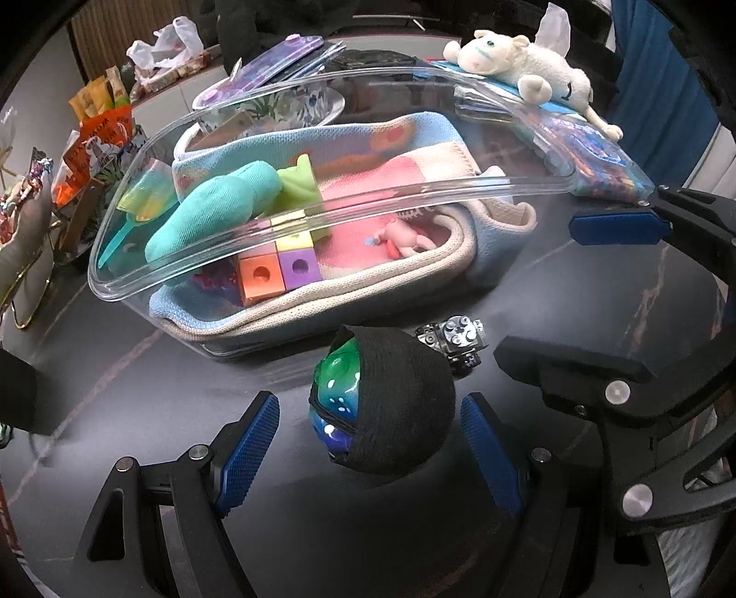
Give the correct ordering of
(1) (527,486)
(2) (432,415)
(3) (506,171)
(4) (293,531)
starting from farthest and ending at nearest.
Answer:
(3) (506,171)
(4) (293,531)
(2) (432,415)
(1) (527,486)

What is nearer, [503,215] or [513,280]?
[503,215]

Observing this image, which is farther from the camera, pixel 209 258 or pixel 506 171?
pixel 506 171

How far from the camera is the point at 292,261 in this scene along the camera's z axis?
0.14 m

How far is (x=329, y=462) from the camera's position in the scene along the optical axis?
0.13m

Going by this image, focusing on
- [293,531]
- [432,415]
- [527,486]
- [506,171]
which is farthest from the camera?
[506,171]

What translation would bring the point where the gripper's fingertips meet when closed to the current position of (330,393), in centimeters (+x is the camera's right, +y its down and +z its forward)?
(-1.3, -0.9, -3.4)

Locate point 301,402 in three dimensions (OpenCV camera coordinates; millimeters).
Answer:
(-36, 44, 146)

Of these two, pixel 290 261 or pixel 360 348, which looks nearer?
pixel 360 348

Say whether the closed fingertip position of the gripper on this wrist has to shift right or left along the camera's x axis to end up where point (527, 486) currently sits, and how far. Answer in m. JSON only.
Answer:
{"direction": "right", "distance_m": 0.043}

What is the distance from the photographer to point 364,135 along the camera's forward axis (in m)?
0.17

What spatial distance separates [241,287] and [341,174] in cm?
12.7

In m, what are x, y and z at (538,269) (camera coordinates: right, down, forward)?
(0.125, -0.037, 0.182)

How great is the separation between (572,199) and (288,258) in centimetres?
28.0

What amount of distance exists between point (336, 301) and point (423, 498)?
4.31 inches

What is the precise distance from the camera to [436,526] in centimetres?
11.6

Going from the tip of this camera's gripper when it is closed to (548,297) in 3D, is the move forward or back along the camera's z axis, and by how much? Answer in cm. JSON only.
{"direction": "forward", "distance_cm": 4.2}

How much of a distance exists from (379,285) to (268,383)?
0.08 meters

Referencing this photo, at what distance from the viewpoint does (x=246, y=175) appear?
11.1cm

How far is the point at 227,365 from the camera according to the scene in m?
0.15

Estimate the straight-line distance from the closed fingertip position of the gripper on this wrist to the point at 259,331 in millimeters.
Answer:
60

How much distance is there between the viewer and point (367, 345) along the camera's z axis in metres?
0.10

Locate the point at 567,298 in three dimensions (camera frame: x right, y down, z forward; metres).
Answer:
(0.145, -0.015, 0.172)

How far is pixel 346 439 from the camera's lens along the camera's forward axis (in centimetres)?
9.4

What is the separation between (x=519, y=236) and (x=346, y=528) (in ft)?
0.56

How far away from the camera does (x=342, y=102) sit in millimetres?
240

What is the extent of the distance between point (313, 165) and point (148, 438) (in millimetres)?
223
